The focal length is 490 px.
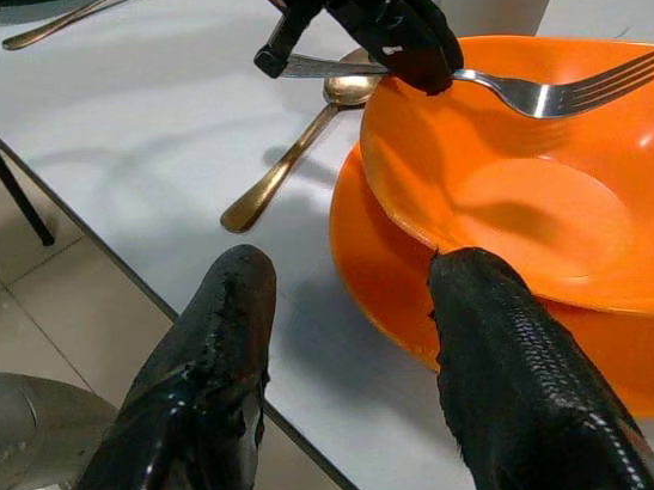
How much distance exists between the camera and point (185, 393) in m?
0.060

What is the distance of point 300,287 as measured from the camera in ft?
0.776

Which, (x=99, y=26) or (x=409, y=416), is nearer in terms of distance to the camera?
(x=409, y=416)

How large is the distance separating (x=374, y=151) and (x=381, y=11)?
0.059 m

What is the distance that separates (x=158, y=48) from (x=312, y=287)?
25.7cm

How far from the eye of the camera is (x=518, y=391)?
0.062 metres

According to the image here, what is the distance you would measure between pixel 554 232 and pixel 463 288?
7.54 inches

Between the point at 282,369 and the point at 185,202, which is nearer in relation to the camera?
the point at 282,369

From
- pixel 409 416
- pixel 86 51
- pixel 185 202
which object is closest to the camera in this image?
pixel 409 416

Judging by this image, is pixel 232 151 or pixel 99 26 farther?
pixel 99 26

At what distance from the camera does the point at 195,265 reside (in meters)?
0.246

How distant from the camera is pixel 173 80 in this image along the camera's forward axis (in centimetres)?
35.0

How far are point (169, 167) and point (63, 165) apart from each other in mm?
64

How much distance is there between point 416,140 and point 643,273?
12.2 centimetres

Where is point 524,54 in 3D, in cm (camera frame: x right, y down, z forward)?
(10.8, -10.5, 26.7)

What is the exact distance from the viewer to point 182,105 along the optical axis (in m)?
0.332

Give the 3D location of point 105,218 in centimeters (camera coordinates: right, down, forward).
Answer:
(-12.2, -1.5, 26.7)

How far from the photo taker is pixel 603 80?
0.224 metres

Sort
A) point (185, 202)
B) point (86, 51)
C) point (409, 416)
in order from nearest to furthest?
point (409, 416), point (185, 202), point (86, 51)

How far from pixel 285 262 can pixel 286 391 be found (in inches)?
2.63

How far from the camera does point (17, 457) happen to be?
0.375 m

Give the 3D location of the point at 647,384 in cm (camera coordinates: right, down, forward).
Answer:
(12.6, 5.5, 19.6)

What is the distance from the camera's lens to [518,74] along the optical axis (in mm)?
270
